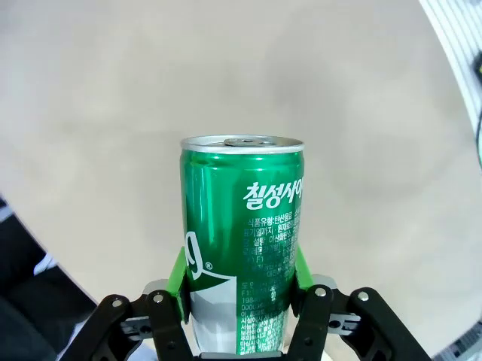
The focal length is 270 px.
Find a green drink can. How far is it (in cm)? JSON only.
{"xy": [242, 180], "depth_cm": 9.3}
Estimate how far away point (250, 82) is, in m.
0.253
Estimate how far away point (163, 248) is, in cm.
31.5
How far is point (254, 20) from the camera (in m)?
0.232
